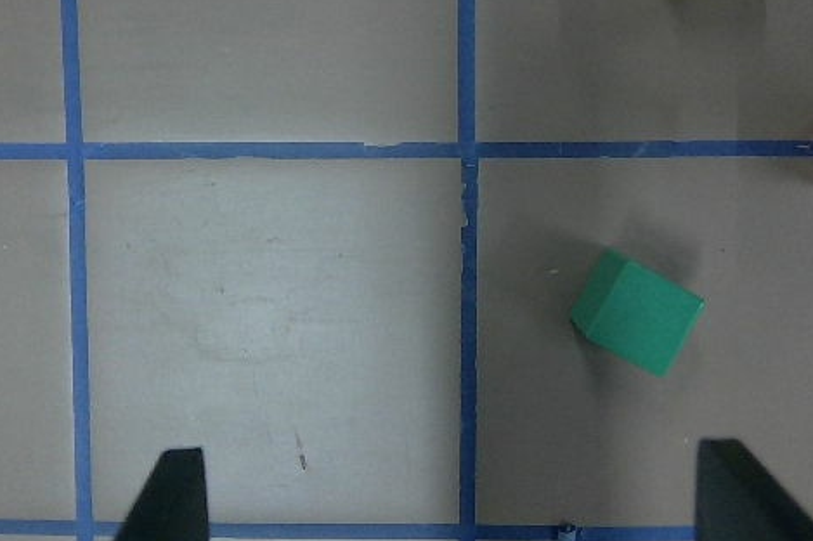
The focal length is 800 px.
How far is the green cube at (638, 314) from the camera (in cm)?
42.5
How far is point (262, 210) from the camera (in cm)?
49.0
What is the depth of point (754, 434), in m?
0.495
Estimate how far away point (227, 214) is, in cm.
49.1
